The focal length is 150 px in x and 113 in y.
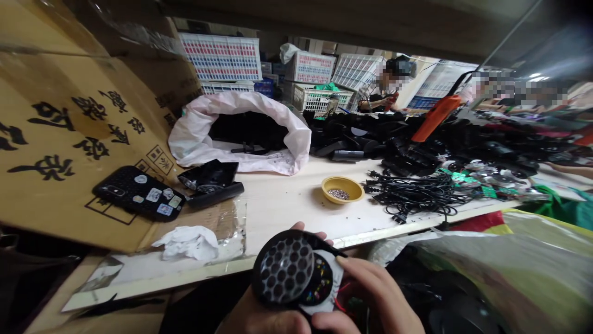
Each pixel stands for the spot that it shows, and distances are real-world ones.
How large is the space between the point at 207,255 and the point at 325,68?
108.22 inches

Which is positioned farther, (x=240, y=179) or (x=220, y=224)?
(x=240, y=179)

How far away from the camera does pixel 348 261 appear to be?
0.491ft

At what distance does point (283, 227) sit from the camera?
31.5 centimetres

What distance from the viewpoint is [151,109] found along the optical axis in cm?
33.5

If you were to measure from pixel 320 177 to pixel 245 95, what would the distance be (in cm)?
35.9

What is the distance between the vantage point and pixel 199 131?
1.245 feet

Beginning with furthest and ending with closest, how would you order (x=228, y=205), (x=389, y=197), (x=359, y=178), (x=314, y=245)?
(x=359, y=178), (x=389, y=197), (x=228, y=205), (x=314, y=245)

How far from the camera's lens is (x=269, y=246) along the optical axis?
0.15 m

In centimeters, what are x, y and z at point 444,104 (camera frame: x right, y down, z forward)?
(35.5, -19.1, 34.9)

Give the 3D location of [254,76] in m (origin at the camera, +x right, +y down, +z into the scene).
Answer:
(-0.433, -1.244, 1.550)

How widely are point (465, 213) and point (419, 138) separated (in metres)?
0.30

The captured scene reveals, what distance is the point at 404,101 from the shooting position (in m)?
2.18

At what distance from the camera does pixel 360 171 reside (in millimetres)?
529

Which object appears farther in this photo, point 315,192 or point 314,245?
point 315,192

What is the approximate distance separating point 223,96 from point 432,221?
65.3 centimetres

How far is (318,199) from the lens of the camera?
1.287 feet

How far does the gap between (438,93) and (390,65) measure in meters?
1.46

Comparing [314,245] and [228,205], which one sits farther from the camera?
[228,205]

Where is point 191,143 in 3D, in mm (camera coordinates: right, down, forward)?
(-274, -77, 387)

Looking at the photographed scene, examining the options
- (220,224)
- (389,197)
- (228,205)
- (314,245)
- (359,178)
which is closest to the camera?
(314,245)

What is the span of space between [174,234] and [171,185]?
0.18 metres

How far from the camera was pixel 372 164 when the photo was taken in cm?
58.3
